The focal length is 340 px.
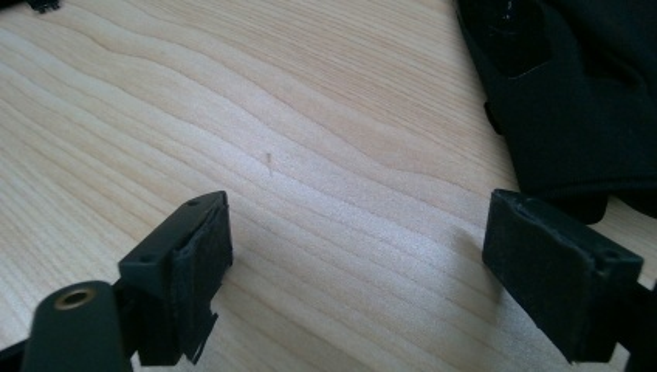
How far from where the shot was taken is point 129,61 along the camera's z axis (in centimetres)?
14.6

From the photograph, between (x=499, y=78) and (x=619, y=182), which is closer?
(x=619, y=182)

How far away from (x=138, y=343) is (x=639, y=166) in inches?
5.21

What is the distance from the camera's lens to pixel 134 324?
5.8cm

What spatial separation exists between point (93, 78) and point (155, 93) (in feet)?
0.097

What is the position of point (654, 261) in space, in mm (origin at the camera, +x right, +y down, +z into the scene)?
(101, 23, 103)

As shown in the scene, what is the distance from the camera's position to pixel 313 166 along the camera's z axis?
0.120m

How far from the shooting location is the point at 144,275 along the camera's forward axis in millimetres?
58

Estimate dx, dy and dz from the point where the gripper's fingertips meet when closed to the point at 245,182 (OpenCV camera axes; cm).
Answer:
(-3.7, -0.8, 0.4)

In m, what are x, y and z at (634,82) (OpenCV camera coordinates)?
(0.104, -0.035, 0.114)

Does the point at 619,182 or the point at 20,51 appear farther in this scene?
the point at 20,51

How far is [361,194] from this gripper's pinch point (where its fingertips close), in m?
0.005

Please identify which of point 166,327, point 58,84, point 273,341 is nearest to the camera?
point 166,327

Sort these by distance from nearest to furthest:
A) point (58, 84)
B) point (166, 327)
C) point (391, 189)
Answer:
point (166, 327)
point (391, 189)
point (58, 84)

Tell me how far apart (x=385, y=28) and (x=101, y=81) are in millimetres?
126

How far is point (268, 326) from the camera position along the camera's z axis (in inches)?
3.71

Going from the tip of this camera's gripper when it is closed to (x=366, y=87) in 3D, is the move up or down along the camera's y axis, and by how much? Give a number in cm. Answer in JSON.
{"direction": "up", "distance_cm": 4.7}

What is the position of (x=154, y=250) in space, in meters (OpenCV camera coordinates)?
(-0.032, 0.012, 0.061)

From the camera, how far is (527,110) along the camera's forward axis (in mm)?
114

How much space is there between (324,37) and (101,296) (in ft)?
0.443

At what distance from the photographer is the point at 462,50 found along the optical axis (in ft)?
0.492

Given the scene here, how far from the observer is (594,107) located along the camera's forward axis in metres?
0.106

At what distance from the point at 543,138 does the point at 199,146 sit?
118mm

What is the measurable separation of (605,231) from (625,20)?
0.084 m

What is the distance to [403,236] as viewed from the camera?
107 millimetres

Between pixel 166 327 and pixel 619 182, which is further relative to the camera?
pixel 619 182

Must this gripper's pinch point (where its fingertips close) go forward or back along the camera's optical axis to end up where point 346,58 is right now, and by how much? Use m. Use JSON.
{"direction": "forward", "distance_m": 0.035}
